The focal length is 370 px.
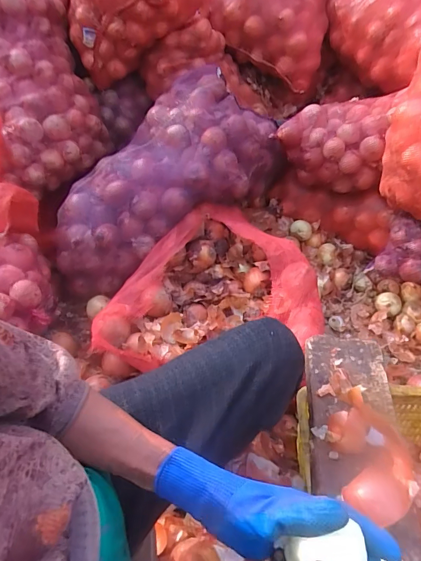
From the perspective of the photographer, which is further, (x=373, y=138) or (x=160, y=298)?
(x=373, y=138)

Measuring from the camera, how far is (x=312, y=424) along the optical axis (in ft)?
1.87

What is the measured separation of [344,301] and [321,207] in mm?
343

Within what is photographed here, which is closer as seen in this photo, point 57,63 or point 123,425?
point 123,425

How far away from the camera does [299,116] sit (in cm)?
120.9

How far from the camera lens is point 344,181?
1148mm

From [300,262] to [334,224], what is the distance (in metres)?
0.43

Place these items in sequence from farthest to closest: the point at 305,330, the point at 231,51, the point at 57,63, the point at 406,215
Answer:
the point at 231,51 > the point at 57,63 > the point at 406,215 > the point at 305,330

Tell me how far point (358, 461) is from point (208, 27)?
1.62 metres

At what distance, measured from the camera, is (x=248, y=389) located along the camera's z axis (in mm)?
461

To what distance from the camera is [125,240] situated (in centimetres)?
101.7

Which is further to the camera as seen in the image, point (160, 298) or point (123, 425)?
point (160, 298)

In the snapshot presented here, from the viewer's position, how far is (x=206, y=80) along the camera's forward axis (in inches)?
51.60

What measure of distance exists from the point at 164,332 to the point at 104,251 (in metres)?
0.29

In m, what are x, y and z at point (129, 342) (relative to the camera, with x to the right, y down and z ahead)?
(-0.182, 0.139, 0.836)

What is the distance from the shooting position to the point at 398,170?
86.9 cm

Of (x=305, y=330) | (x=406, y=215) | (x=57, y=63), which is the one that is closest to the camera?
(x=305, y=330)

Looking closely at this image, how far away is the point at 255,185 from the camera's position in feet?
4.22

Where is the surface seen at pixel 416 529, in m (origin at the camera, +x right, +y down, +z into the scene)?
(0.262, 0.317, 0.475)

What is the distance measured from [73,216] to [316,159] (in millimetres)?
738

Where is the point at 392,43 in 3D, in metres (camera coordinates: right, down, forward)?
(0.809, -1.055, 1.663)

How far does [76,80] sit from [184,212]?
67.5 cm

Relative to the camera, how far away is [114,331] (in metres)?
0.86
